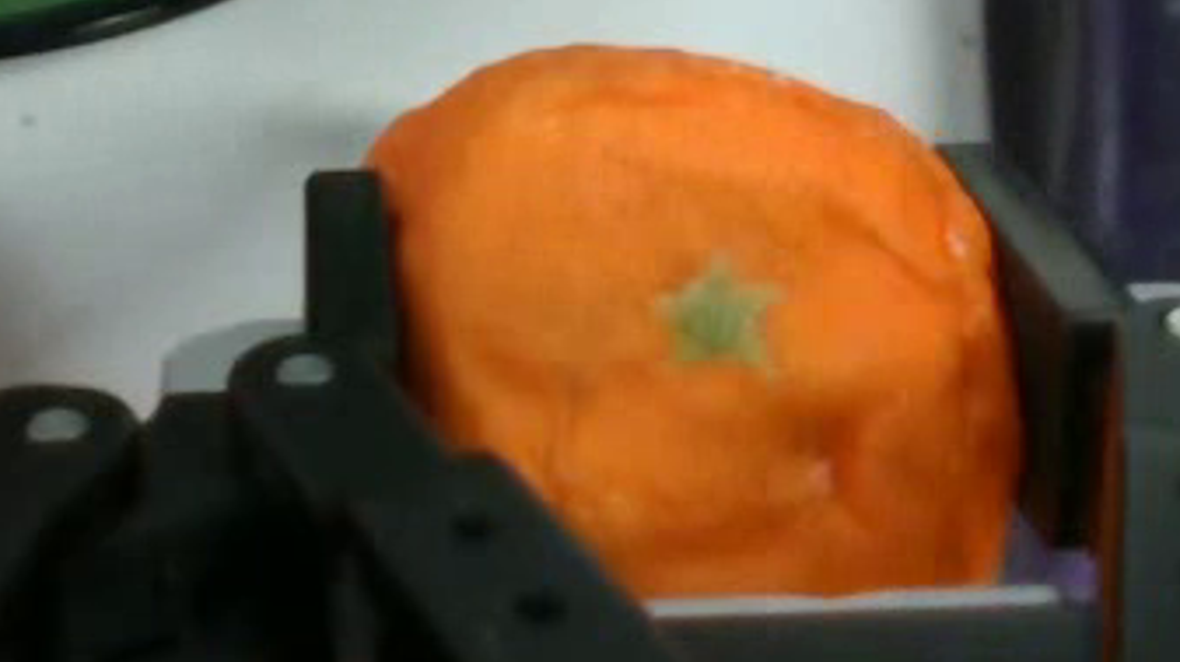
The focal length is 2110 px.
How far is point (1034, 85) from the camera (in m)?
0.26
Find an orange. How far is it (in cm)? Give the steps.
Position in the image: (705, 285)
Edge pixels: (407, 327), (999, 316)
Size in the image = sqrt((999 - 407)**2 + (327 - 316)**2) = 592 px
Actual size ~ 4.6 cm
Depth = focal length * actual size / size in the image = 2110 * 4.6 / 592 = 16.4 cm
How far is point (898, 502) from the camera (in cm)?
15.7
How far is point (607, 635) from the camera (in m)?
0.10
